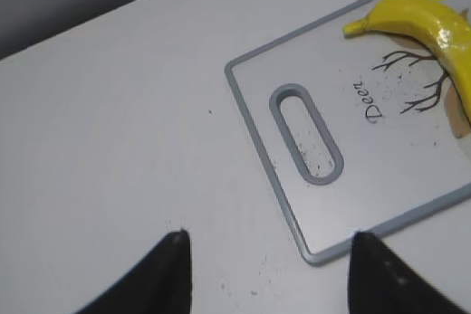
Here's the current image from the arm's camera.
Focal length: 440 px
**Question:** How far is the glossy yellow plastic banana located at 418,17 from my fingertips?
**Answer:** 34.8 cm

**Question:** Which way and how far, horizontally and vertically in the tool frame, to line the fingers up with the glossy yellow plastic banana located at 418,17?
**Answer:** right by 13.7 cm, up by 4.0 cm

